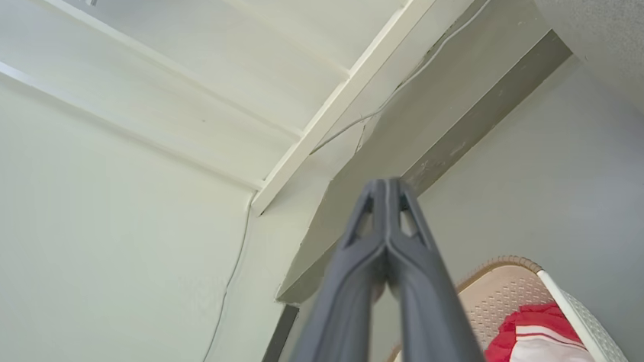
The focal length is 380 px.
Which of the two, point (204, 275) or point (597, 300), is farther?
point (204, 275)

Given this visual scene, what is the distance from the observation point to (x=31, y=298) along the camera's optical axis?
2.826 ft

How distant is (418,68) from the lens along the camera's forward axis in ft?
3.154

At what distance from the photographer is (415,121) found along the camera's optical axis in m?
0.842

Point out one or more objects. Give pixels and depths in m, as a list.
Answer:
- basket [609,359]: 0.290 m

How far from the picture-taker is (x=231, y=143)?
102.1 cm

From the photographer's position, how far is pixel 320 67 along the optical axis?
100.0cm

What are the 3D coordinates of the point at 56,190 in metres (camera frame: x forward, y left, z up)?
(0.876, 0.572, -0.018)

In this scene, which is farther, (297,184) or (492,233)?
(297,184)

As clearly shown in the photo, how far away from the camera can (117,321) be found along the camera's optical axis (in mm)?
933

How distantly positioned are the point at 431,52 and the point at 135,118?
0.745 metres

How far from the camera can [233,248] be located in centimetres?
103.3

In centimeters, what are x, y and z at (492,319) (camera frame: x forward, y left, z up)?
(47.8, -22.6, -18.5)

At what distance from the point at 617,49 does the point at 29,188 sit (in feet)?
3.421

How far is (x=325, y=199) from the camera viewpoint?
110.3 centimetres

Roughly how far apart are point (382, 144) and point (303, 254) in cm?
38.0

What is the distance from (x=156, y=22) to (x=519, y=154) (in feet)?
2.887

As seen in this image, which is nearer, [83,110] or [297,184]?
[83,110]
